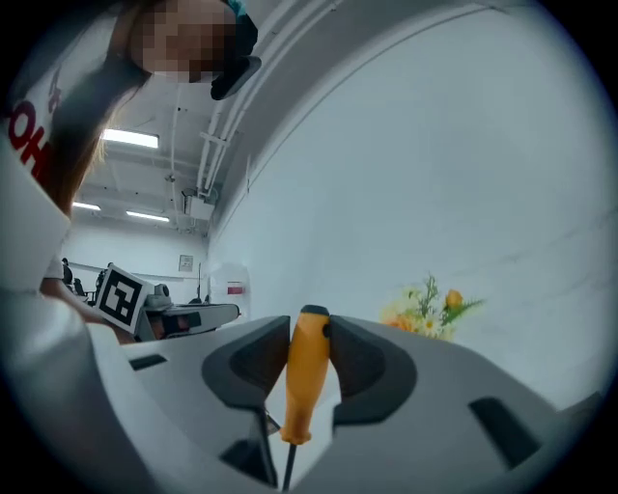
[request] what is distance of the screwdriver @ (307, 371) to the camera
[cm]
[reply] 9 cm
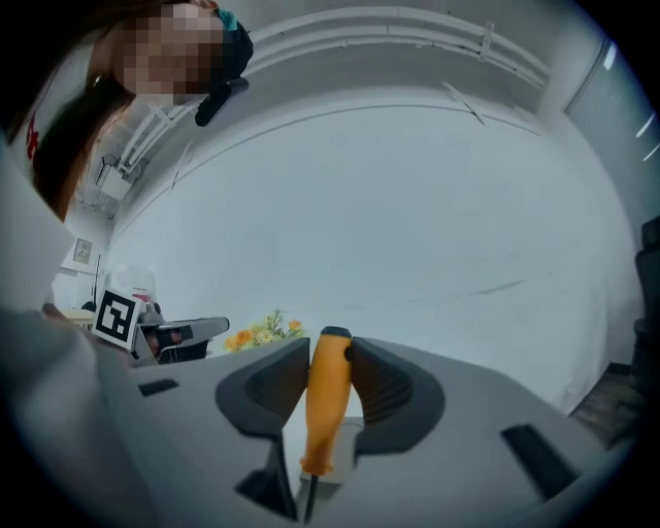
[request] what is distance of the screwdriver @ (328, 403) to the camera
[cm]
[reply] 9 cm
